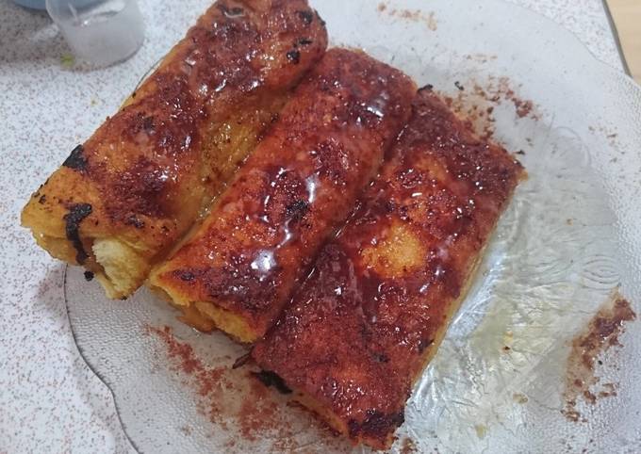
the grilled bread roll located at <391, 278> physical width = 1.8 inches
length (the grilled bread roll located at <391, 278>) = 4.1 inches
